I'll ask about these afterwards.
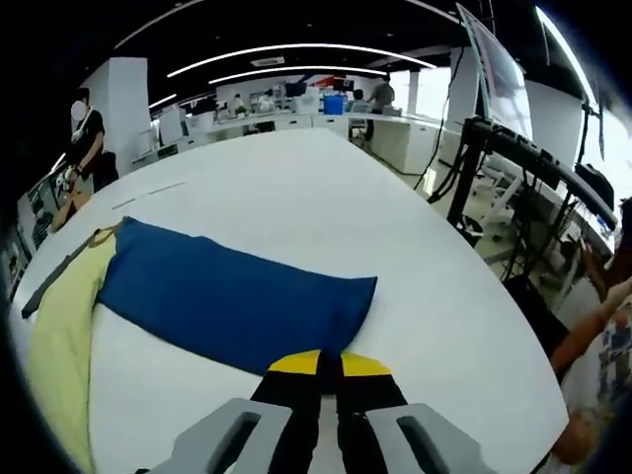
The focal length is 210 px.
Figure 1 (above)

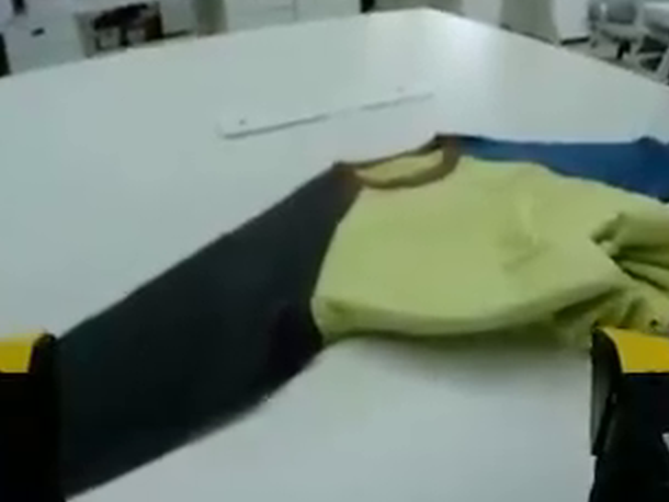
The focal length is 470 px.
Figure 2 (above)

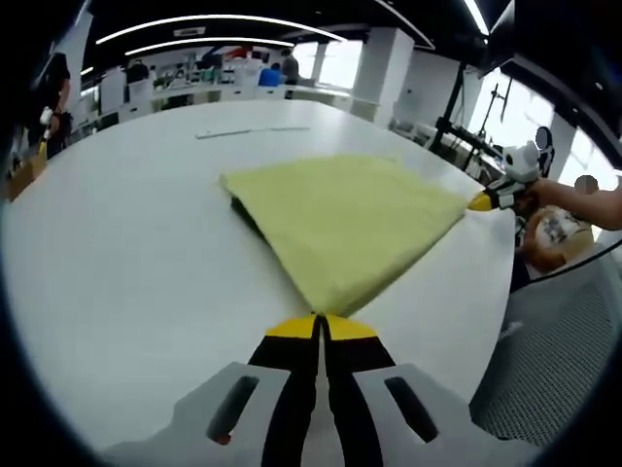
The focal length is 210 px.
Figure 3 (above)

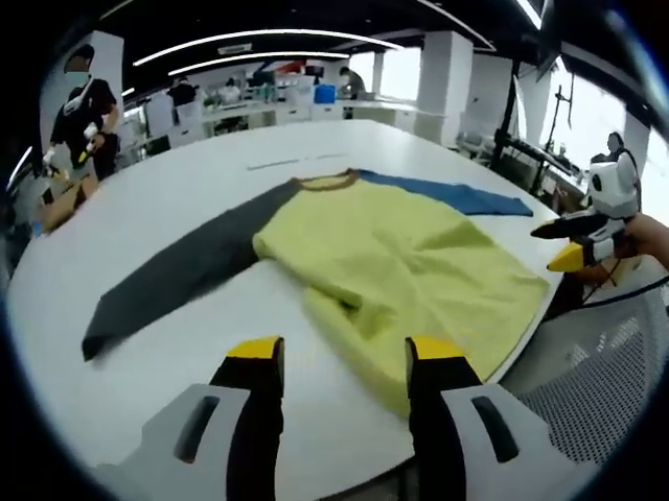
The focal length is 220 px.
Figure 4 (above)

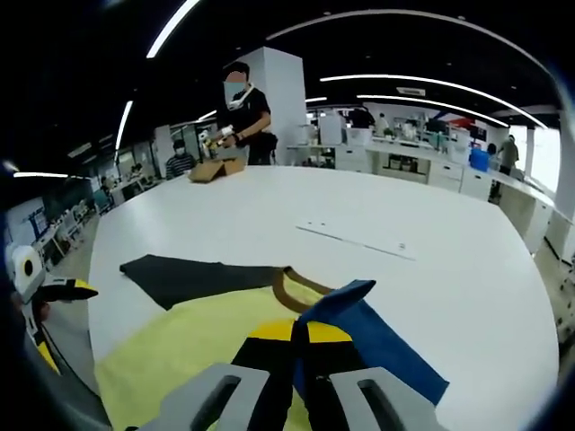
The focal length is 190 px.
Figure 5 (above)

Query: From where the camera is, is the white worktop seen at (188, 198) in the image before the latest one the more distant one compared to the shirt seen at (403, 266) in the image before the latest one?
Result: Yes
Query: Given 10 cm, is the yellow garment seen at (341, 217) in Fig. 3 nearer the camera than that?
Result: No
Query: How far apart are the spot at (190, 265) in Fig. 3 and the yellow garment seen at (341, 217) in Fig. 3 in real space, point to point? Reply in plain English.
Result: Roughly 16.0 cm.
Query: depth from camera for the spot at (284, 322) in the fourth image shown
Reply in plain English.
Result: 19.5 cm or so.
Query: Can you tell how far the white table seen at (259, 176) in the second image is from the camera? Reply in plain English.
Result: It's 44.4 cm away.
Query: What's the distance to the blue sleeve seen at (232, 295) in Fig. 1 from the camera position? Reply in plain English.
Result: Roughly 15.3 cm from the viewpoint.
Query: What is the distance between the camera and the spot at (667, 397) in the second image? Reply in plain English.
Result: Close to 7.3 cm.
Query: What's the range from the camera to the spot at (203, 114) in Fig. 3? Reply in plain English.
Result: I'd estimate 54.5 cm.
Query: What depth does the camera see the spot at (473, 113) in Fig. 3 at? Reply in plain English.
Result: That's 281.1 cm.
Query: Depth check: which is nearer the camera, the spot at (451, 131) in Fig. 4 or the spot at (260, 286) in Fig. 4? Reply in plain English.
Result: The spot at (260, 286) in Fig. 4 is closest.
